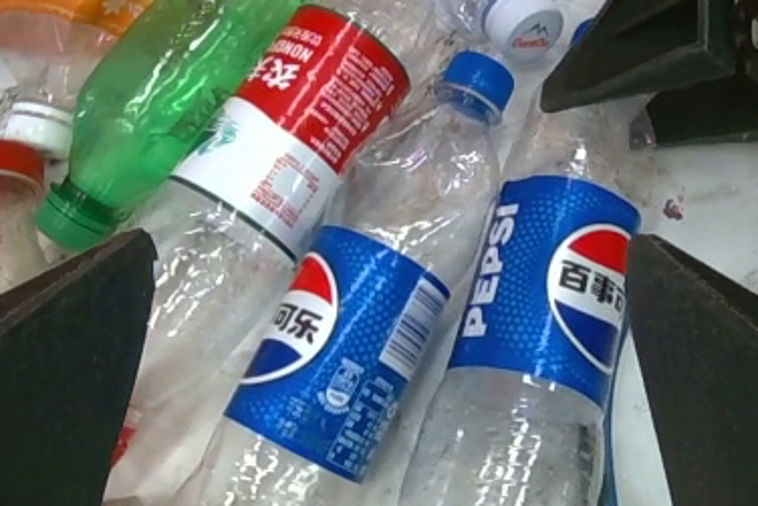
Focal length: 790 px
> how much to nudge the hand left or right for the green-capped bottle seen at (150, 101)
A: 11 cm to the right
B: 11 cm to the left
B
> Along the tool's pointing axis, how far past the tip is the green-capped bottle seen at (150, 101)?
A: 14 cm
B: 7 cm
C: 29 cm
A
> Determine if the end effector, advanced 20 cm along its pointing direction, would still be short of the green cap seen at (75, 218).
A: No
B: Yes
A
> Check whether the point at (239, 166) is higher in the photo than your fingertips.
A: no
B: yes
B
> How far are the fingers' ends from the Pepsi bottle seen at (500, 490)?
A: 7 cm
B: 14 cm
B
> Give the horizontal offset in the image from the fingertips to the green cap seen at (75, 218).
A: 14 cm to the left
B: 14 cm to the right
A
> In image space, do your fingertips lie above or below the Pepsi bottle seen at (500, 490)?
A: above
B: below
A
